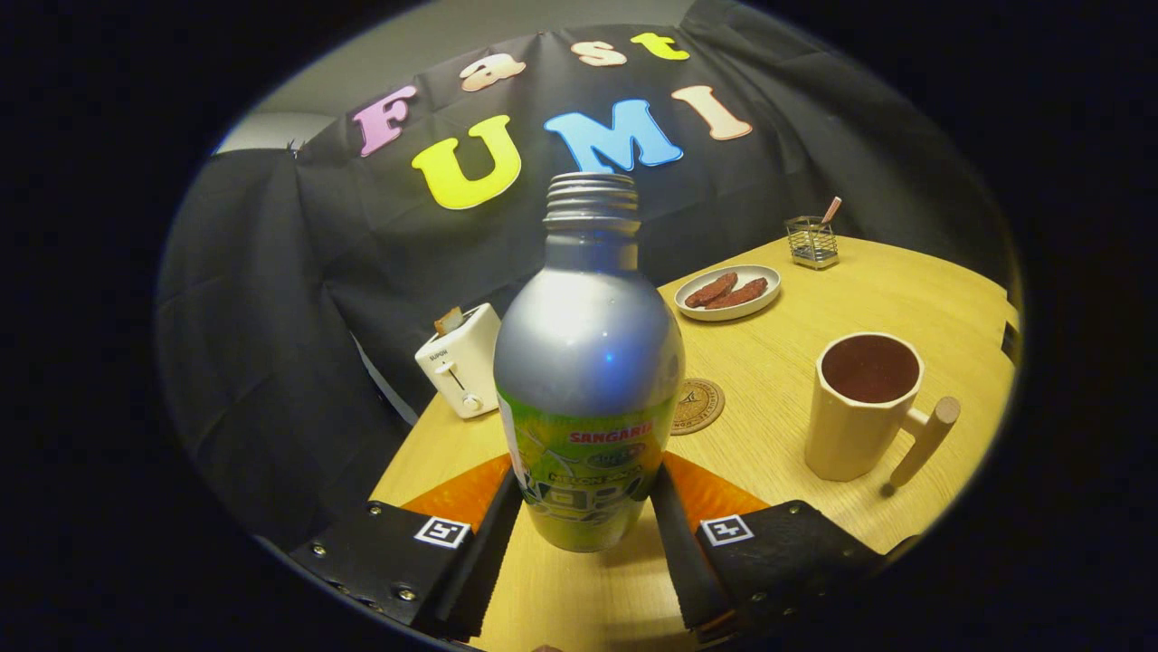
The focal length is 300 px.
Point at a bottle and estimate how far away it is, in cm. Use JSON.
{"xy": [589, 347], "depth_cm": 7.6}
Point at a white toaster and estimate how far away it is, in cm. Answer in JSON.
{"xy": [456, 354], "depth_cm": 42.8}
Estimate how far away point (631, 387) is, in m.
0.078
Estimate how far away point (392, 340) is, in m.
0.778
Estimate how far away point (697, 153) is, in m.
0.658
